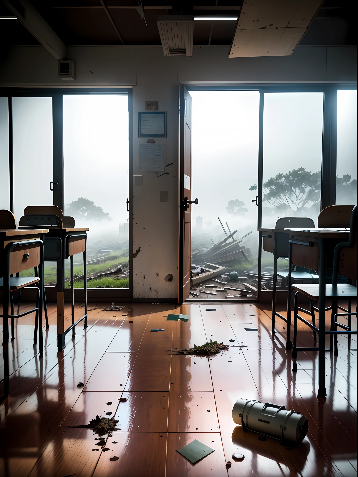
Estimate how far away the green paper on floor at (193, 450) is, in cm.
126.4
